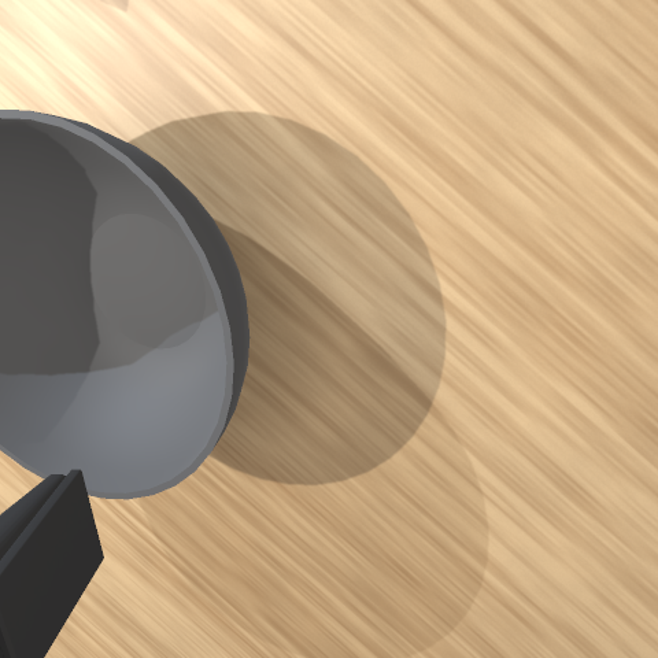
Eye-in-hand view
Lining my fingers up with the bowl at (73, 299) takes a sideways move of 6.8 in left.
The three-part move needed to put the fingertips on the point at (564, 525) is 2.0 in right, 5.2 in down and 6.1 in forward.
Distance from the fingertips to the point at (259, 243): 8.6 in.
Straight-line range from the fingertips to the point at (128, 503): 12.9 in.
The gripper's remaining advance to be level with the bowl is 8.9 in.
